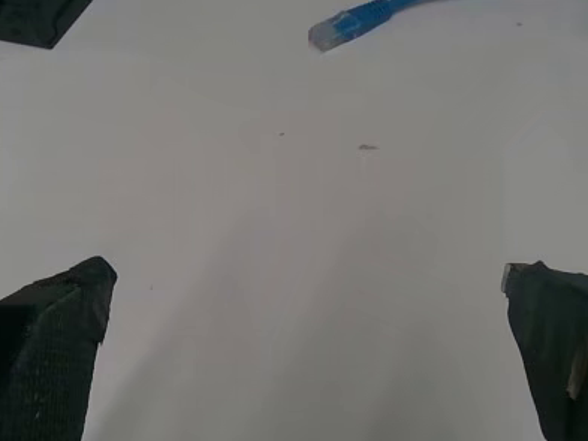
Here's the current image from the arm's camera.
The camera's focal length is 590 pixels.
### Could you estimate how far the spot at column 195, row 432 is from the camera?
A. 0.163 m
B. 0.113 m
A

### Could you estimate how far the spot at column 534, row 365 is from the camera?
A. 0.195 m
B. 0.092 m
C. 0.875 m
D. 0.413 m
B

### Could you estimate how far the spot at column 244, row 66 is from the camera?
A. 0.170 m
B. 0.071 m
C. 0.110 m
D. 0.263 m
D

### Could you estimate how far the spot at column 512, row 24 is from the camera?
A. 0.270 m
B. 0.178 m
A

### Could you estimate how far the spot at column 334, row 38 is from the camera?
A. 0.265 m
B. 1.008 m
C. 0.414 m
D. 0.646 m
A

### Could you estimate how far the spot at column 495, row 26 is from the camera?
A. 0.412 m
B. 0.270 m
B

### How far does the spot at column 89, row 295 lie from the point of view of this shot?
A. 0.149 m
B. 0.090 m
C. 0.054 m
B

